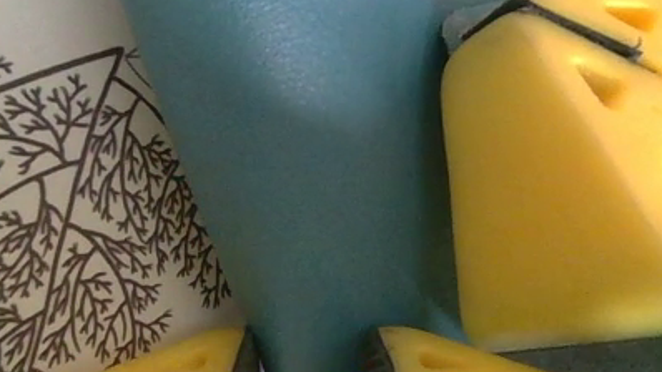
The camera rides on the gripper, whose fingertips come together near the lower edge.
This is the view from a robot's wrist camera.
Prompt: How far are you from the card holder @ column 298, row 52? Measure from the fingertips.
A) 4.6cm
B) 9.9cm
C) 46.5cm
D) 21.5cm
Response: A

